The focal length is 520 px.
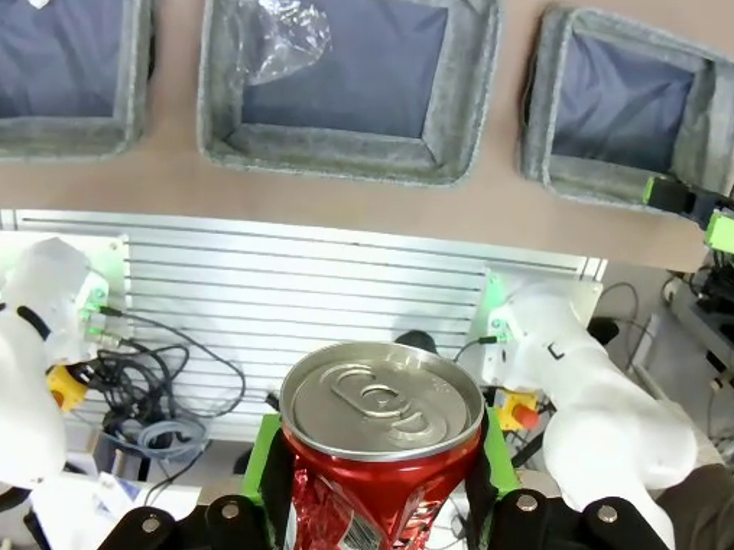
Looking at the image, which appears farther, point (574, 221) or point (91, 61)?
point (574, 221)

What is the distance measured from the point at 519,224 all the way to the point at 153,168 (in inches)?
18.12

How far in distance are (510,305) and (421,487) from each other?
0.786 m

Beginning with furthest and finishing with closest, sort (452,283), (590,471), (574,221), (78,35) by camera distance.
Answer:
(452,283) → (574,221) → (590,471) → (78,35)

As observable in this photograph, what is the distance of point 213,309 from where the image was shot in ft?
2.696

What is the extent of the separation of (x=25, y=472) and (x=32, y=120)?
0.397m

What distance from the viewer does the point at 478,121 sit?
523 millimetres

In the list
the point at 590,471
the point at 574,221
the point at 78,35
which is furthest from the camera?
the point at 574,221

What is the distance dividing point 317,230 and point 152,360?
0.371m

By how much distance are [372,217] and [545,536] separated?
555mm

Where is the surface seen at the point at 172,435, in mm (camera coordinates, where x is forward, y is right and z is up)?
(909, -366, -300)

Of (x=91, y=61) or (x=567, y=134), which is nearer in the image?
(x=91, y=61)

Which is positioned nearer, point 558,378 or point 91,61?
point 91,61

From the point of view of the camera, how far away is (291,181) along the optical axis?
600 millimetres

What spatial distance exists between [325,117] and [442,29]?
0.164 metres

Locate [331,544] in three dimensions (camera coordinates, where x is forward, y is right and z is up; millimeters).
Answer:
(130, -9, -74)

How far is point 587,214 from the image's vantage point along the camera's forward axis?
0.674 meters

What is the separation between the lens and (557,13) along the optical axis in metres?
0.504

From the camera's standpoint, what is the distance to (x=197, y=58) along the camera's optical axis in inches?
20.35

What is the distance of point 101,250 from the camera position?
2.420 ft

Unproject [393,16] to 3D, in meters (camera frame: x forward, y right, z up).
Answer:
(0.521, 0.031, 0.280)

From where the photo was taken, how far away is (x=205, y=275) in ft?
2.601

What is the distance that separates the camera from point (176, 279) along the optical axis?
78.9 centimetres
